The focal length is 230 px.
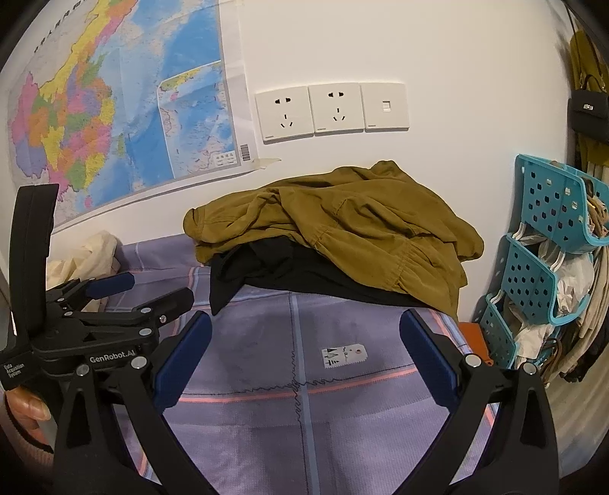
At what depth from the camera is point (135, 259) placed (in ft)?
1.347

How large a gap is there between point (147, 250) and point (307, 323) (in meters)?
0.359

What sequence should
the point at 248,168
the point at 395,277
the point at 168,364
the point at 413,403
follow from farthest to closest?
the point at 248,168, the point at 395,277, the point at 413,403, the point at 168,364

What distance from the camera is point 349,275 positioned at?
0.270 metres

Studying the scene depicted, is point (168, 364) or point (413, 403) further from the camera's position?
point (413, 403)

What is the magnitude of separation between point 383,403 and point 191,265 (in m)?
0.378

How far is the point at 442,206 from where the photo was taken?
34.1 centimetres

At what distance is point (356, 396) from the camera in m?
0.176

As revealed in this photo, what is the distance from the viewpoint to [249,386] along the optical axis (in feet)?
0.656

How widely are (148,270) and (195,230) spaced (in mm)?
183

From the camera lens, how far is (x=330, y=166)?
0.358 meters

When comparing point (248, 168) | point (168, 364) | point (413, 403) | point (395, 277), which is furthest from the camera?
point (248, 168)

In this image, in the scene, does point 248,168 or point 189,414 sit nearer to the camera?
point 189,414

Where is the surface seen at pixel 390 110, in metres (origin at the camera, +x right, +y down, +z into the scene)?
(0.136, -0.217, 0.317)

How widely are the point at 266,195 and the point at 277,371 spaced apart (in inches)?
8.82

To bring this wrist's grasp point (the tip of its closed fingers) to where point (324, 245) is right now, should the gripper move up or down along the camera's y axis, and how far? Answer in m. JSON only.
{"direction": "up", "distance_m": 0.039}

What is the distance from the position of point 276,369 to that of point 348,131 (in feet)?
1.095

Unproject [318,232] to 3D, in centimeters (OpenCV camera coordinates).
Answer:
(1.7, -1.8, 28.9)

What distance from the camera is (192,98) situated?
0.290m

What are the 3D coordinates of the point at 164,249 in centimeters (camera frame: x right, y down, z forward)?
(-27.0, 0.4, 40.4)

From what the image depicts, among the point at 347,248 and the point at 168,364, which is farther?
the point at 347,248

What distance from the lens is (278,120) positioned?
315mm

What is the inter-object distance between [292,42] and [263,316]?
0.391 metres

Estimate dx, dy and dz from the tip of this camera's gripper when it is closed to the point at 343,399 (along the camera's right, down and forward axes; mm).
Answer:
(33, 96, 47)

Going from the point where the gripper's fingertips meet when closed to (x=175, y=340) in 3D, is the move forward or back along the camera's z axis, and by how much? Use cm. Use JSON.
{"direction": "back", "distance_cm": 5.0}

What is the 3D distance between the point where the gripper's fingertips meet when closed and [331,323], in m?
0.135

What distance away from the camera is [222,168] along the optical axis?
0.342m
